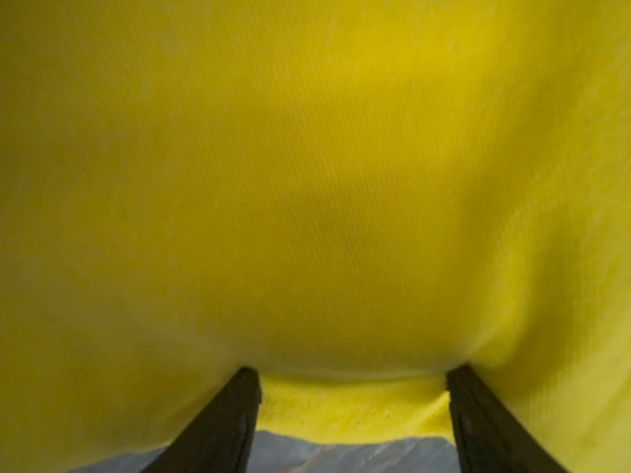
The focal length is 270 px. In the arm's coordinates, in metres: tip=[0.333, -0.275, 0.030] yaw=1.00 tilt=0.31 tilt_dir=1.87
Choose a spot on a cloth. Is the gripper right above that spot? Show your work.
Cloth: pixel (350, 192)
Where the gripper would land: (345, 378)
Gap right in the image ≈ 0.000 m
Gap up in the image ≈ 0.063 m
Image right, in the arm's axes = (cos(yaw), sin(yaw)) = (cos(1.00), sin(1.00)) = (0.540, 0.841)
Image up, in the arm's axes = (-sin(yaw), cos(yaw)) = (-0.841, 0.540)
Move = gap right × image right + gap up × image up = 0.000 × (0.540, 0.841) + 0.063 × (-0.841, 0.540) = (-0.053, 0.034) m
Target = tip + move = (0.333, -0.275) + (-0.053, 0.034) = (0.280, -0.241) m
Distance to move = √((-0.053)² + 0.034²) = 0.063 m
Lined up (within 0.02 m)? 0.063 ≥ 0.02, so no
